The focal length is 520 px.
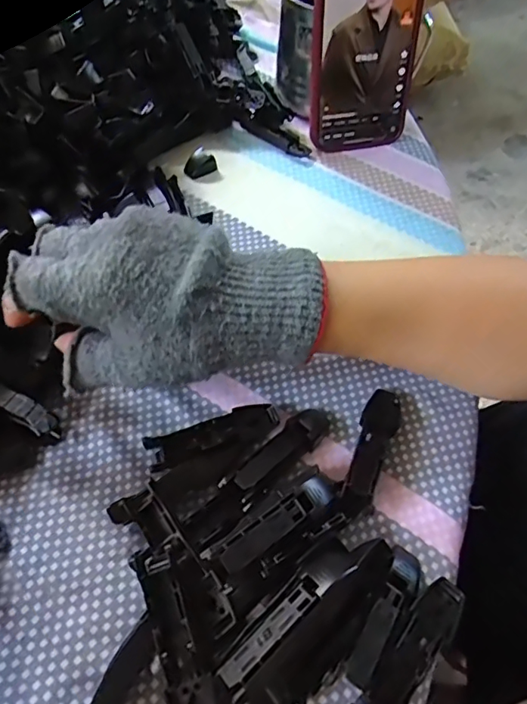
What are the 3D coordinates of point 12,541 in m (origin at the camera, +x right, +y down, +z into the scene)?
(-0.118, 0.089, 0.248)

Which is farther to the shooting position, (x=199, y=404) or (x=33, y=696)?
(x=199, y=404)

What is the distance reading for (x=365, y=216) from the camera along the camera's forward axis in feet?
1.218

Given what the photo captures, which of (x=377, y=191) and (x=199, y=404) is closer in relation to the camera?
(x=199, y=404)

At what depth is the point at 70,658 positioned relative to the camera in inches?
8.77

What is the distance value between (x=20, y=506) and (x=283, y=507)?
130mm

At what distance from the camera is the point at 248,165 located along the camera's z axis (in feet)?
1.303

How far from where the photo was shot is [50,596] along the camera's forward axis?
0.236 meters

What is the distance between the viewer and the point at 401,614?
0.752ft

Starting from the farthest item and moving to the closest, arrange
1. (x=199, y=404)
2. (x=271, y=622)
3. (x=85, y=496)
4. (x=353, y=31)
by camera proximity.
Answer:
1. (x=353, y=31)
2. (x=199, y=404)
3. (x=85, y=496)
4. (x=271, y=622)

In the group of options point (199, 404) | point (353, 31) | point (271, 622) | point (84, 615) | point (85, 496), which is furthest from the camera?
point (353, 31)

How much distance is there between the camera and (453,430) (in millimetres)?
286

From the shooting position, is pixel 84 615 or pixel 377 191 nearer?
pixel 84 615

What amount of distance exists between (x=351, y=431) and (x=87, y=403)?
145mm

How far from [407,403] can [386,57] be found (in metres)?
0.257

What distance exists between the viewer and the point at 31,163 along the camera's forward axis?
30.8 cm

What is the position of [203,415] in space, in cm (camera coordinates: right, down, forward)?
(-3.3, 3.4, 28.5)

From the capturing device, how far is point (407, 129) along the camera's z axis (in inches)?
16.80

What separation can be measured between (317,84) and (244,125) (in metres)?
0.068

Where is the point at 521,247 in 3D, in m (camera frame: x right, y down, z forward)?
(0.742, -0.305, 1.506)

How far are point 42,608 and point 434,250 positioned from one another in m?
0.307

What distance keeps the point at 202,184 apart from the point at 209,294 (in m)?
0.185

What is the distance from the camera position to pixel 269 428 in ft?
0.918
